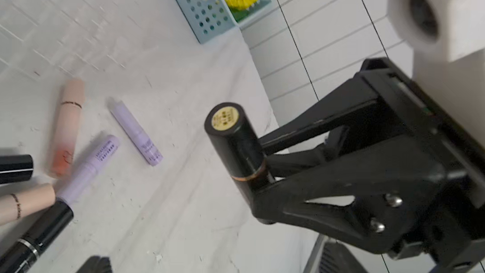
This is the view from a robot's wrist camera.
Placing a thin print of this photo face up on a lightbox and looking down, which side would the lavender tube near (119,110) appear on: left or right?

Left.

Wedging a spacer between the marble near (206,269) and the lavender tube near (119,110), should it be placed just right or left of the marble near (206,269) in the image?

Left.

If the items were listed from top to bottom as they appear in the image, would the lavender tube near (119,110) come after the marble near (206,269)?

No.

